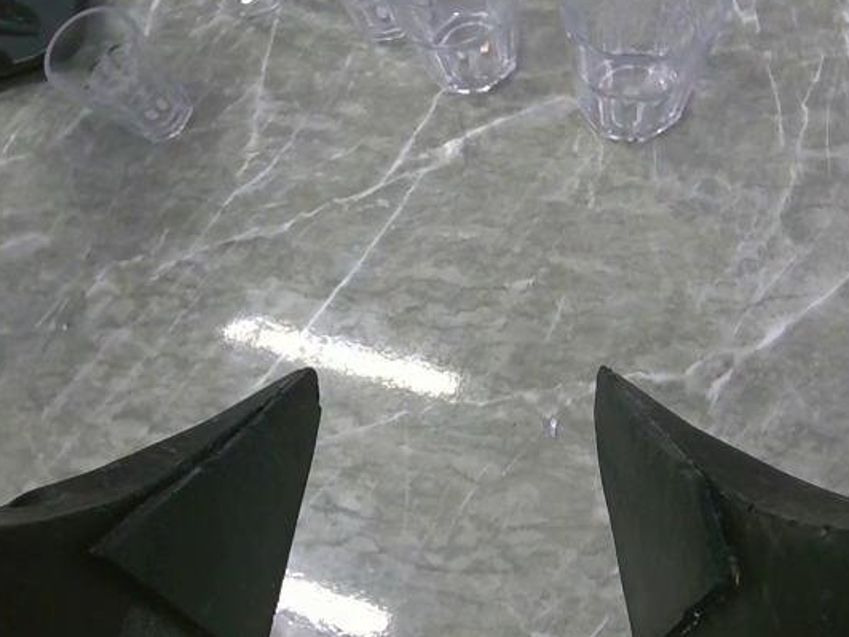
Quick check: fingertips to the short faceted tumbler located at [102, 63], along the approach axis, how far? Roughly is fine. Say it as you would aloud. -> Three hundred five millimetres
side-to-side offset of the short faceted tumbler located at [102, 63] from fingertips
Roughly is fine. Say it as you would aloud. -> Left by two hundred forty-three millimetres
